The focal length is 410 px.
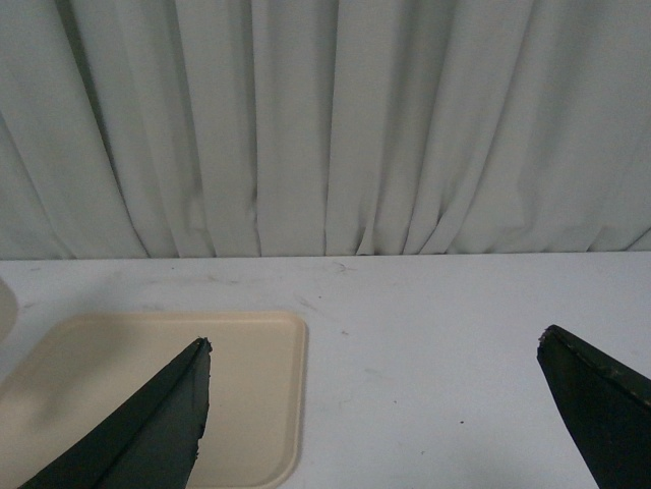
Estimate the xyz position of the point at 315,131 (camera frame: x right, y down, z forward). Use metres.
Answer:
(-0.013, -0.144, 0.498)

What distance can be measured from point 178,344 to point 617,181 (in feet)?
1.978

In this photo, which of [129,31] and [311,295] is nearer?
[129,31]

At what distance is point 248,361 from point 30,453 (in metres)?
0.204

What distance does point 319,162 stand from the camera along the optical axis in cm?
52.3

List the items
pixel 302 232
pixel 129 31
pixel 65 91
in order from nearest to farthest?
pixel 129 31, pixel 65 91, pixel 302 232

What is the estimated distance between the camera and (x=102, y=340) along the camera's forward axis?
0.470m

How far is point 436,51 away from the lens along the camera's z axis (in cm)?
45.9

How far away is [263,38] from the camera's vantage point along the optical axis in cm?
42.5

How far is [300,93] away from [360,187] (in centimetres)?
14.4

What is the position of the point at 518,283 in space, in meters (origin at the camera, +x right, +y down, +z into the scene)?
(0.270, 0.048, 0.568)

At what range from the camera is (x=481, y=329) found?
1.600 ft

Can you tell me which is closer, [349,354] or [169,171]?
[349,354]

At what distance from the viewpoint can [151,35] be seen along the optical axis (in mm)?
429

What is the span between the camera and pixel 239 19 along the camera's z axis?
1.394 ft

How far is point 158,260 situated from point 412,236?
0.393 m

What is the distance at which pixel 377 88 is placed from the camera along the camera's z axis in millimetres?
460

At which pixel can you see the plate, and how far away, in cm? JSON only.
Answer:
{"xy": [244, 397], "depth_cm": 39.9}
